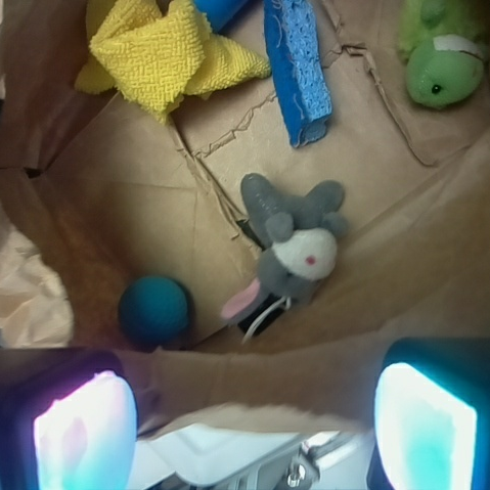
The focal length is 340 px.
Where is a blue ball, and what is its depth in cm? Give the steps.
Location: (153, 314)
Endpoints: (119, 310), (187, 310)
Apparent span = 187 - 119 = 68 px
Physical span ≈ 3.9 cm
Distance = focal length × physical span / apparent span = 340 × 3.9 / 68 = 19.5 cm
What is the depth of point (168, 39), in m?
0.137
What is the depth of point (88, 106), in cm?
19.6
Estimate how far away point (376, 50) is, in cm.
17.3
